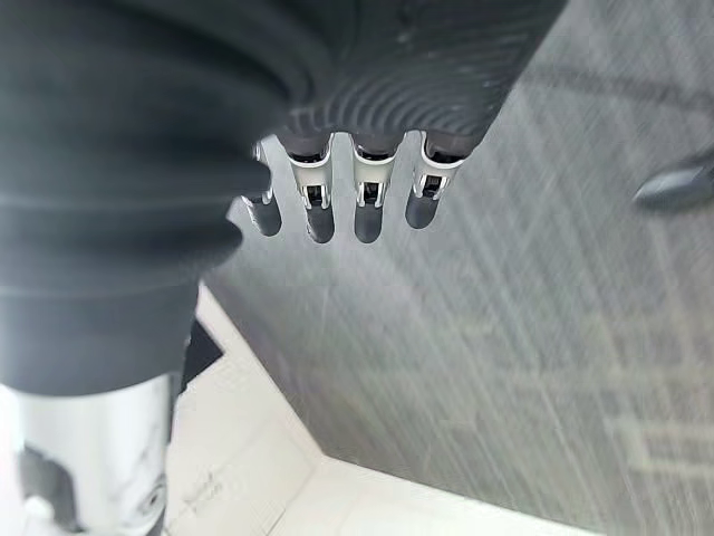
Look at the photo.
| estimated depth of the point at column 391, row 379 | 1.4 metres |
| depth at the point at column 299, row 271 | 1.3 metres |
| farther one between the point at column 511, row 216 and the point at column 674, row 82 | the point at column 511, row 216 |
| the point at column 193, row 405 observed depth | 1.5 metres |
| the point at column 193, row 405 to the point at column 511, row 216 straight line | 1.5 metres |
| range the point at column 351, row 64 to the point at column 391, row 379 | 1.4 metres |
